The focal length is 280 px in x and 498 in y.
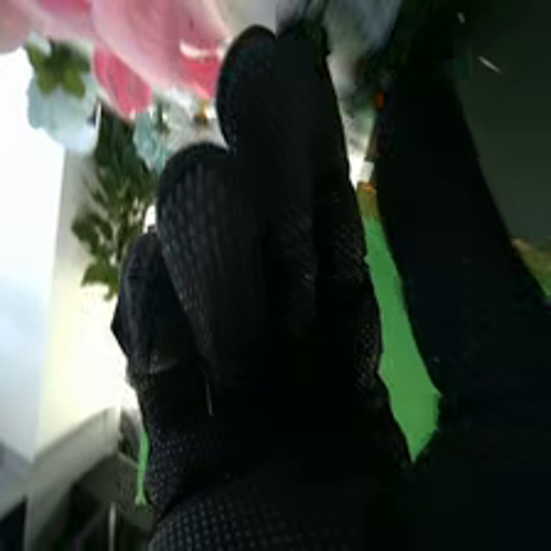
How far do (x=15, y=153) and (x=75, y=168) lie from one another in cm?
43.5

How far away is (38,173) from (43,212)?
18.2 centimetres

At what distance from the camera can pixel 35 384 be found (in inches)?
90.50

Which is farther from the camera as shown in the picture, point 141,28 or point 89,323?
point 89,323

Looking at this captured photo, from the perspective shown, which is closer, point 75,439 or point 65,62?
point 65,62

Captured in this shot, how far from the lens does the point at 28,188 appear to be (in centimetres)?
224.8

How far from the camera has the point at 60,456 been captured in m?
2.490

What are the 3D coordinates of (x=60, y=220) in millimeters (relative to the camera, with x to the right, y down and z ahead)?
(-1787, -246, 2258)

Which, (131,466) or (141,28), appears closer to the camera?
(141,28)

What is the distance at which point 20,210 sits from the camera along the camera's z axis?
7.411ft

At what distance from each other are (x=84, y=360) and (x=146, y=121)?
294.1 cm

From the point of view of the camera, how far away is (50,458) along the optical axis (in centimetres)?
242.4

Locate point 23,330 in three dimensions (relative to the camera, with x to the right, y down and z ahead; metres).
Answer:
(-2.118, 0.269, 2.290)

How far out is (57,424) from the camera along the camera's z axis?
244.1 cm

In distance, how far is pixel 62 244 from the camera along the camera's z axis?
229.2 cm

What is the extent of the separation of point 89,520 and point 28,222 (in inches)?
61.30

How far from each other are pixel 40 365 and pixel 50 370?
0.072 m

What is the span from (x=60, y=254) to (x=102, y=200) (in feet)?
1.368

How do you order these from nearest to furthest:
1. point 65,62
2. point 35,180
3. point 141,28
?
point 141,28 → point 65,62 → point 35,180

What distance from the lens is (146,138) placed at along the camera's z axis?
0.235 m

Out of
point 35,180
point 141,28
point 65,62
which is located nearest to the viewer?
point 141,28

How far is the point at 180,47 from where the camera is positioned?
0.103m

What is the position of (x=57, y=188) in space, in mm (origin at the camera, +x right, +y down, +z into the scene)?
(-1786, -389, 2231)
